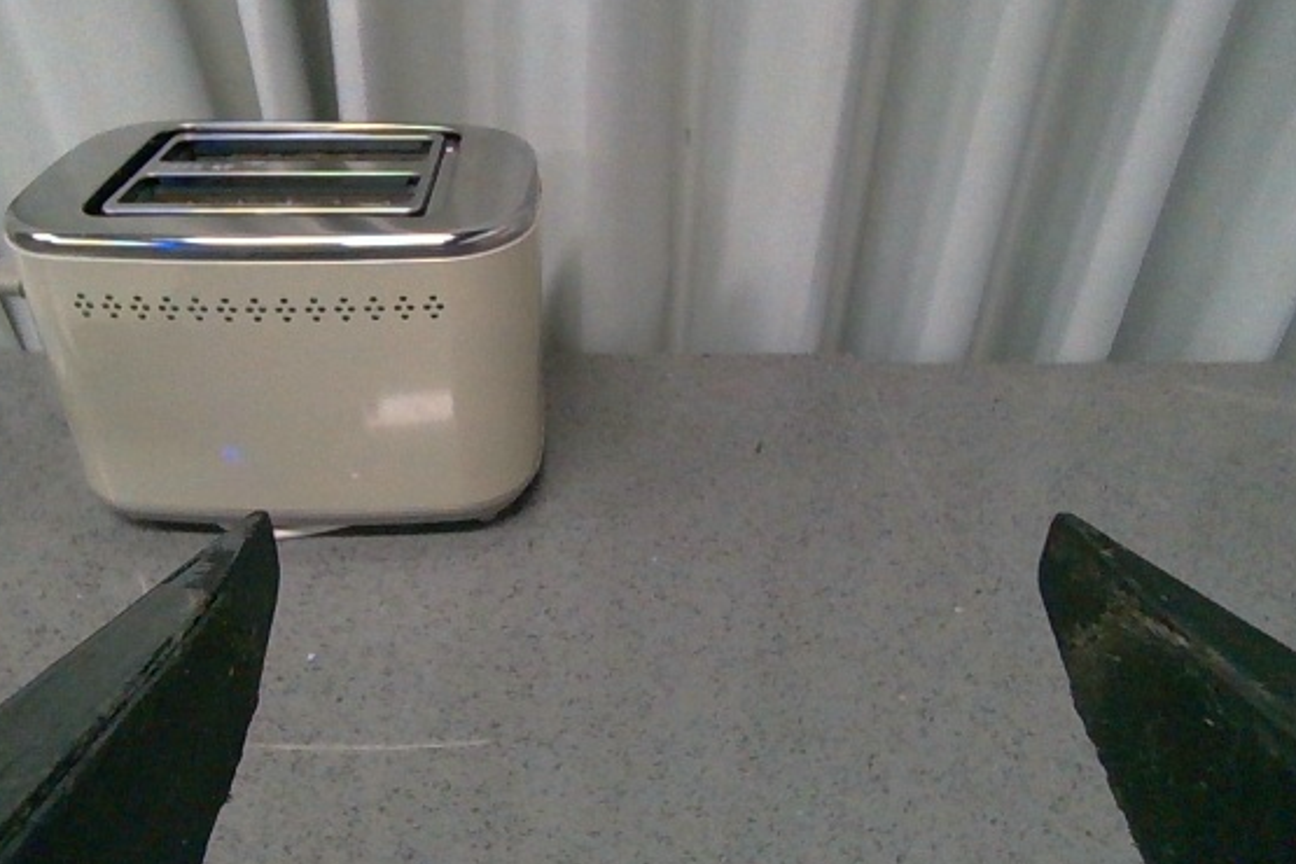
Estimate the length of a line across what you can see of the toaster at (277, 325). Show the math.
Real size ≈ 23.6 cm
Opposite edges: (38, 325), (540, 325)
Apparent size = 540 - 38 = 502 px
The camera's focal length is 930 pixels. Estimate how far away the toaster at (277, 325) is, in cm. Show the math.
Depth = focal length × real size / apparent size = 930 × 23.6 / 502 = 43.7 cm
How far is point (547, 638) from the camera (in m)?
0.44
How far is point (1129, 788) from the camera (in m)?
0.09
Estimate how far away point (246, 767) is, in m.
0.38
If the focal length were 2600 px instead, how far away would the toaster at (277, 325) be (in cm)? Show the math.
Depth = focal length × real size / apparent size = 2600 × 23.6 / 502 = 122.2 cm
